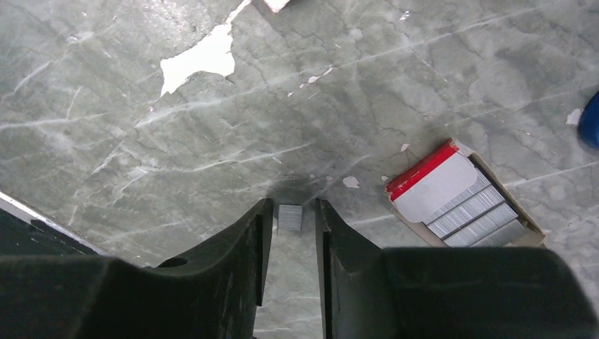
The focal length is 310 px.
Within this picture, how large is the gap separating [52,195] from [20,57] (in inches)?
2.73

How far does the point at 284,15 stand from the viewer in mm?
106

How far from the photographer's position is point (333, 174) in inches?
5.57

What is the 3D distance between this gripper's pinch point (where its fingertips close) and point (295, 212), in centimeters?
0.7

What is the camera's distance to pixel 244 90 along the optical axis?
0.121m

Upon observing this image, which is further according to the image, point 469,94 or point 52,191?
point 52,191

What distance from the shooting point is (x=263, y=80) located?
11.8cm

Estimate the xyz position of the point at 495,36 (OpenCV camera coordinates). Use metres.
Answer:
(0.068, -0.047, 0.108)

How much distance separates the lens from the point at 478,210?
14.3 cm

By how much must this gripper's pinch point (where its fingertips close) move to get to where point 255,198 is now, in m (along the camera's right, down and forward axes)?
(-0.019, -0.004, 0.001)

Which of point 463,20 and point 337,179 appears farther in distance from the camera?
point 337,179

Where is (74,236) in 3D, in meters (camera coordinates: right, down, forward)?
(-0.127, 0.038, 0.167)

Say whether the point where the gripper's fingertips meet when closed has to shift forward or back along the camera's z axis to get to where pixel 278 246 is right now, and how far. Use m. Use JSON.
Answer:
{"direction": "forward", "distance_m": 0.019}

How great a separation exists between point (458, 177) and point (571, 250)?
0.108 m

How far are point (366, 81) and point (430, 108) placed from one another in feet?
0.095

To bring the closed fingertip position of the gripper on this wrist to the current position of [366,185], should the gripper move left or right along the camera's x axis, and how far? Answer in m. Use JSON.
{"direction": "right", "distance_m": 0.035}

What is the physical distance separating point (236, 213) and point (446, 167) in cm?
10.0

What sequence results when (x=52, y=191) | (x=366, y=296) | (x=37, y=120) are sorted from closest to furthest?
(x=366, y=296), (x=37, y=120), (x=52, y=191)

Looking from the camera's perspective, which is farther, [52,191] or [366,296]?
[52,191]

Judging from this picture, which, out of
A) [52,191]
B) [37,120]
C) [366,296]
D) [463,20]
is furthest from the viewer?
[52,191]

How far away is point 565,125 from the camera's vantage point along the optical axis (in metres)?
0.126

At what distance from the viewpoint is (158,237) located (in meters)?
0.167

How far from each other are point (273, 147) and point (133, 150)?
6.3cm

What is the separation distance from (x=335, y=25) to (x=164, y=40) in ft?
0.204

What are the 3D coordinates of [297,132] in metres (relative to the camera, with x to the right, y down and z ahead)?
(-0.003, -0.015, 0.130)

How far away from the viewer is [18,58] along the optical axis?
116 millimetres

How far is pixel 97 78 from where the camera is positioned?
119 millimetres
